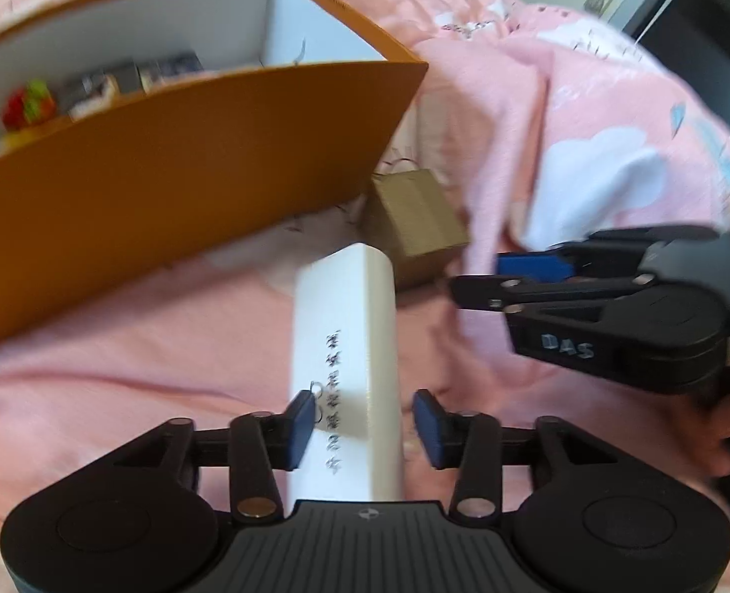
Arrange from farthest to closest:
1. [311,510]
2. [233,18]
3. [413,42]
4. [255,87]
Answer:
[413,42] > [233,18] > [255,87] > [311,510]

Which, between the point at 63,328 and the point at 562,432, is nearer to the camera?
the point at 562,432

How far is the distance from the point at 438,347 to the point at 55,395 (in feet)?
0.753

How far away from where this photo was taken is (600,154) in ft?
0.667

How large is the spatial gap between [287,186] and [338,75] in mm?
78

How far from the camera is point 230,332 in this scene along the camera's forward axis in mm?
196

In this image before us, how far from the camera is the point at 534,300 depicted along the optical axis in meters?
0.145

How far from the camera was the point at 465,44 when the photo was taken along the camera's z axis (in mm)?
307

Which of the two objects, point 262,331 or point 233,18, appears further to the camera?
point 233,18

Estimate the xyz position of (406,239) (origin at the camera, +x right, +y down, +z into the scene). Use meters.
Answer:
(0.024, -0.033, 0.215)

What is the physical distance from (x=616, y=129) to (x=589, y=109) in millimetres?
34

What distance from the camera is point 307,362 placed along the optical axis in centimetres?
17.5

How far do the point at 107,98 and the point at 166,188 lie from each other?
9.4 cm

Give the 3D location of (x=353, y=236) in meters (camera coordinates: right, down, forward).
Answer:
(-0.008, -0.042, 0.261)

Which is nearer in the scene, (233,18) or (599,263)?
(599,263)

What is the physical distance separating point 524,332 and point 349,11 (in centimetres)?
23.7

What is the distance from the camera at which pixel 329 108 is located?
0.173 metres

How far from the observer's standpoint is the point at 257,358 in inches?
7.69

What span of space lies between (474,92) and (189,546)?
318mm

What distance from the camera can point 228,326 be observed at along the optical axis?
197 millimetres

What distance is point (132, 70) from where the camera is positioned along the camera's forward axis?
0.226 meters

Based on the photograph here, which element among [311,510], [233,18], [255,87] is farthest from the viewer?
[233,18]

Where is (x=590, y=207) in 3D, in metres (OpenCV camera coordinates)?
(0.145, -0.059, 0.205)
